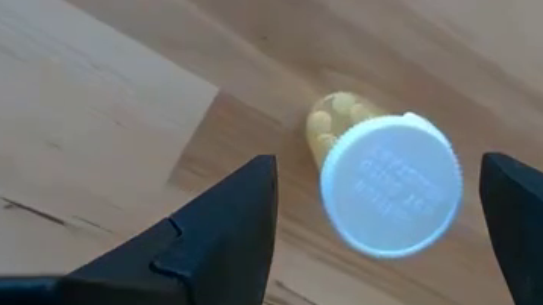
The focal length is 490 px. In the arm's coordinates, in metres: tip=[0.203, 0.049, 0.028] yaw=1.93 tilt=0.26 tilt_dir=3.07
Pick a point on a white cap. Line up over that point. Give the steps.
White cap: pixel (389, 172)
Spot straight below the gripper: (388, 172)
Error right in the image: about -0.003 m
Error up in the image: about 0.006 m
Image right, in the arm's axes = (cos(yaw), sin(yaw)) = (cos(1.93), sin(1.93)) = (-0.352, 0.936)
Image up, in the arm's axes = (-sin(yaw), cos(yaw)) = (-0.936, -0.352)
Move = error right * image right + error up * image up = -0.003 * (-0.352, 0.936) + 0.006 * (-0.936, -0.352) = (-0.005, -0.005) m
New position = tip + move = (0.203, 0.049) + (-0.005, -0.005) = (0.198, 0.044) m
Distance to move = sqrt((-0.005)^2 + (-0.005)^2) = 0.007 m
Already lined up (within 0.02 m)? 0.007 < 0.02, so yes
